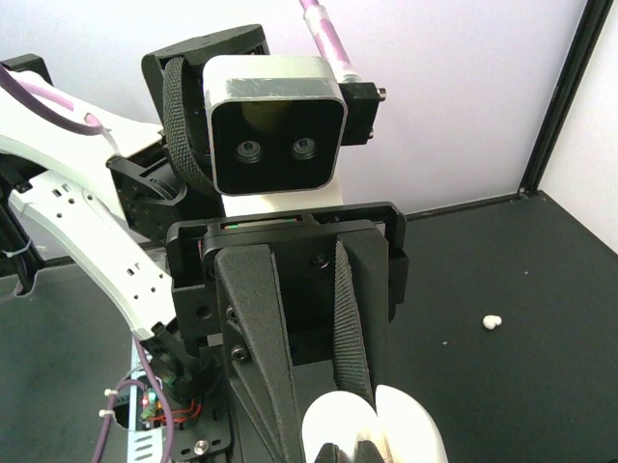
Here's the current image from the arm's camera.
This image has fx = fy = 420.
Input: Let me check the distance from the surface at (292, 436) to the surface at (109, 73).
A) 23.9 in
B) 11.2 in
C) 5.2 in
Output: A
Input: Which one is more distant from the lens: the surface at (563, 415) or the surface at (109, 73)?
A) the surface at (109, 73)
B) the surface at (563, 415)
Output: A
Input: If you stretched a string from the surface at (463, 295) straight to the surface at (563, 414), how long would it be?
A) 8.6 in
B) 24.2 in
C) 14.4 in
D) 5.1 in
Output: A
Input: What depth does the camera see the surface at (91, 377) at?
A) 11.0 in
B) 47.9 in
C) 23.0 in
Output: C
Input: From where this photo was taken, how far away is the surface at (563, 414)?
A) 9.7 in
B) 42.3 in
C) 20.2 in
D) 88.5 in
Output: C
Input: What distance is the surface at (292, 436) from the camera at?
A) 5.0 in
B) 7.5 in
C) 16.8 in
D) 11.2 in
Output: A
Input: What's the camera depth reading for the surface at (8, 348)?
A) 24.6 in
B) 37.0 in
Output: A
